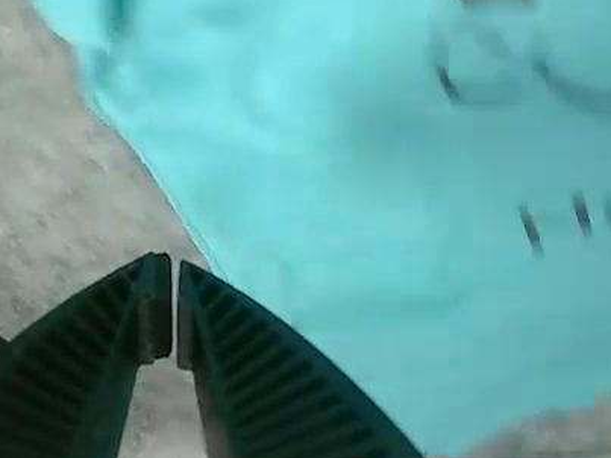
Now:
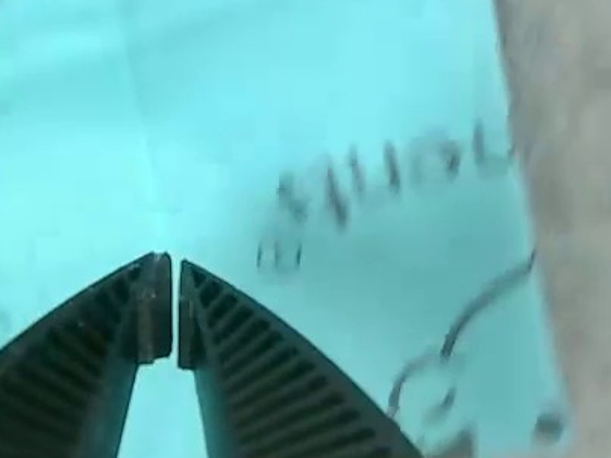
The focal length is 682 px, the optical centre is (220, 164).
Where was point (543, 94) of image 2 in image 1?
out of view
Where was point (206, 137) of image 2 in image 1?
out of view
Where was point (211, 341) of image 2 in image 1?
on the gripper
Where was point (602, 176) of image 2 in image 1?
out of view
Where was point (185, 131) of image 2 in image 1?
out of view
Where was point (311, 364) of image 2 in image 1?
on the gripper
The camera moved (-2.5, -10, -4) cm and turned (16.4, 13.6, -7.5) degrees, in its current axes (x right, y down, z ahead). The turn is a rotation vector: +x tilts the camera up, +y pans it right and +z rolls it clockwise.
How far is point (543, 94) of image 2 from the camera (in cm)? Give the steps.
Match in image 1: out of view, so can't triangulate
Depth ≈ 18.2 cm
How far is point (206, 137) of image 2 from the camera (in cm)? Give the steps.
Match in image 1: out of view, so can't triangulate
Depth ≈ 16.8 cm
